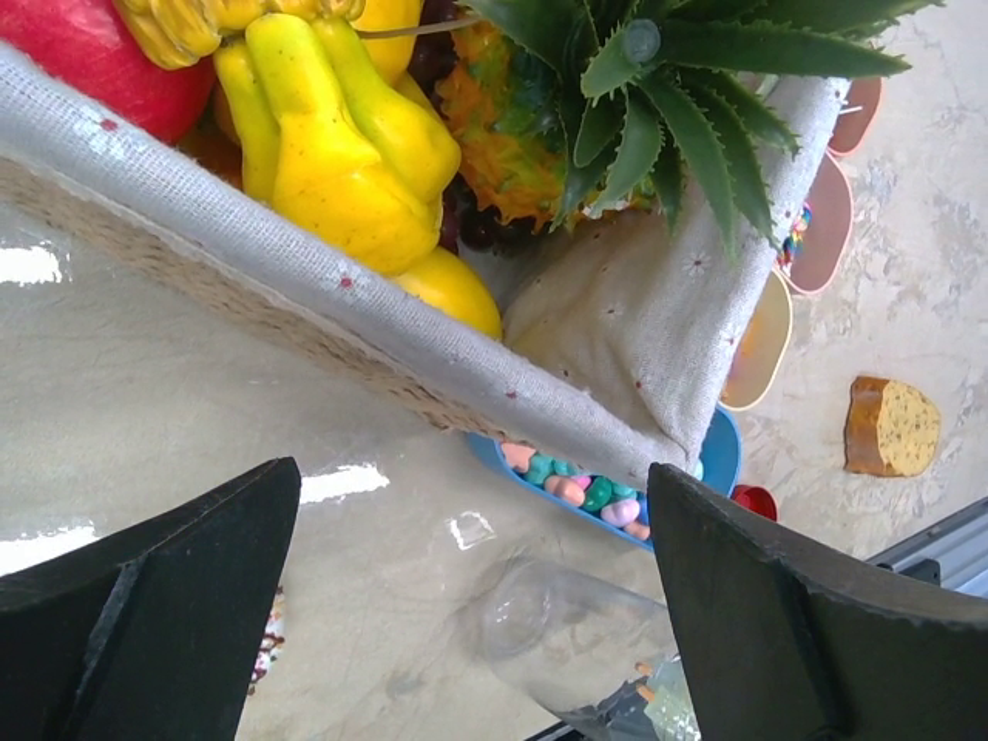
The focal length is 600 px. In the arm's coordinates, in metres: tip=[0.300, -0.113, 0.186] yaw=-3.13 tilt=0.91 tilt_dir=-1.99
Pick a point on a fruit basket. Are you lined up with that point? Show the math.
Fruit basket: at (605, 374)
Going straight down, the gripper lands at: (318, 412)
Gap right in the picture ≈ 0.067 m
Gap up in the picture ≈ 0.023 m
Picture right, in the arm's axes = (cos(yaw), sin(yaw)) = (cos(-3.13), sin(-3.13)) = (-1.000, -0.012)
Picture up, in the arm's axes = (-sin(yaw), cos(yaw)) = (0.012, -1.000)
Move = gap right × picture right + gap up × picture up = 0.067 × (-1.000, -0.012) + 0.023 × (0.012, -1.000) = (-0.067, -0.024) m
Goal = tip + move = (0.300, -0.113) + (-0.067, -0.024) = (0.233, -0.137) m
Length of the move = √((-0.067)² + (-0.024)²) = 0.071 m
Lined up (within 0.02 m)? 0.071 ≥ 0.02, so no
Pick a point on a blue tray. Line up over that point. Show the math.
Blue tray: at (721, 443)
Going straight down, the gripper lands at: (318, 412)
Gap right in the picture ≈ 0.258 m
Gap up in the picture ≈ -0.030 m
Picture right, in the arm's axes = (cos(yaw), sin(yaw)) = (cos(-3.13), sin(-3.13)) = (-1.000, -0.012)
Picture up, in the arm's axes = (-sin(yaw), cos(yaw)) = (0.012, -1.000)
Move = gap right × picture right + gap up × picture up = 0.258 × (-1.000, -0.012) + (-0.030) × (0.012, -1.000) = (-0.258, 0.027) m
Goal = tip + move = (0.300, -0.113) + (-0.258, 0.027) = (0.042, -0.086) m
Length of the move = √((-0.258)² + 0.027²) = 0.259 m
Already lined up (within 0.02 m)? 0.259 ≥ 0.02, so no
